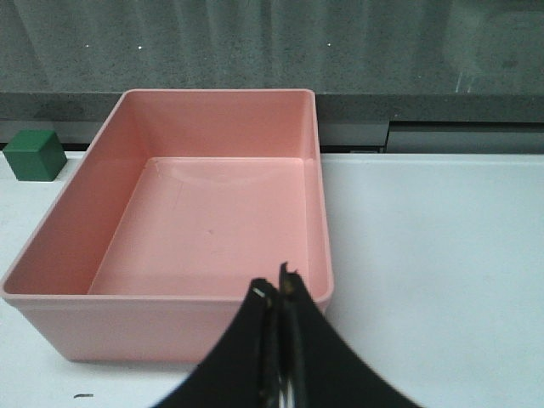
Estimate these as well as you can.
- Would you say the point at column 183, row 195 lies more than 0.3 m from where the camera is?
- yes
- How far off is the point at column 188, row 217 from whoever took this picture? Report lengths in metres.
- 0.493 m
- Find the depth of the point at column 224, row 291. Report lengths in metres.
- 0.411 m
- Find the distance between the point at column 444, row 112 and the point at column 224, row 291. Report lengths in metres.
- 0.358 m
- Please verify whether the lens is less than 0.4 m from the point at column 104, row 32.
- no
- Is the distance from the camera to the point at column 138, row 42 greater than the distance to the point at column 444, row 112?
- yes
- Distance between the point at column 104, row 32 and the point at column 138, row 42 please
Report lengths in metres.
- 0.076 m
